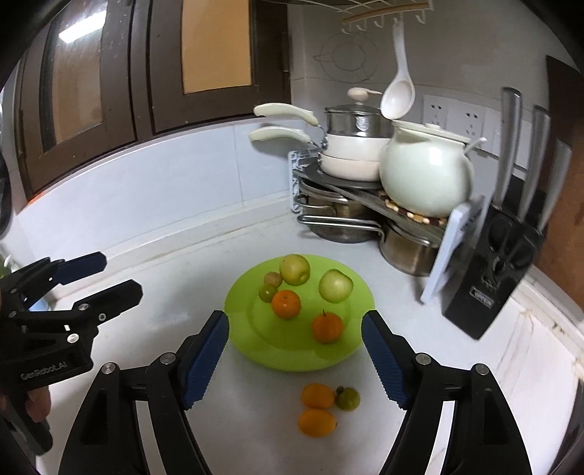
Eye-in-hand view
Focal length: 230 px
shallower of the surface at [328, 244] and the surface at [153, 350] - the surface at [153, 350]
dist the lime-green plate at [241, 303] to the surface at [349, 79] - 0.52 m
the lime-green plate at [241, 303] depth estimate - 0.33 m
the surface at [230, 234] depth (from camera) - 0.52 m
the surface at [176, 209]-the surface at [161, 345] closer to camera - the surface at [161, 345]
the surface at [176, 209] to the surface at [328, 244] straight line - 0.35 m
the surface at [397, 176] z-depth - 0.28 m
